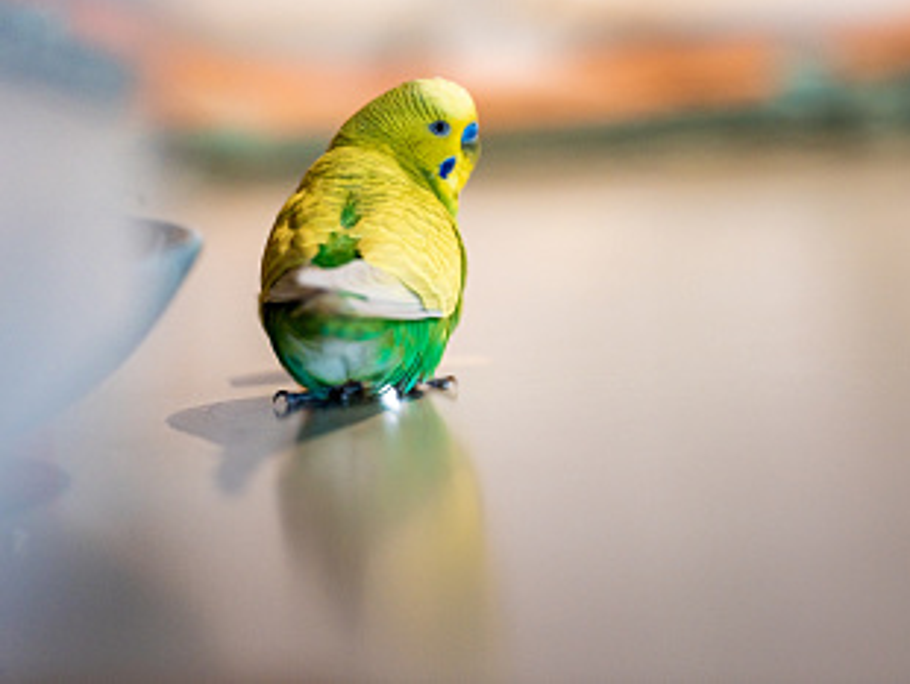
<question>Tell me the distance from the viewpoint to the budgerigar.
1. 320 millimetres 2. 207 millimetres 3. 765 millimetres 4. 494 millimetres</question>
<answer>3. 765 millimetres</answer>
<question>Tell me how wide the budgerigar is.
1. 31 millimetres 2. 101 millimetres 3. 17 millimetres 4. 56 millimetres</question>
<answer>4. 56 millimetres</answer>
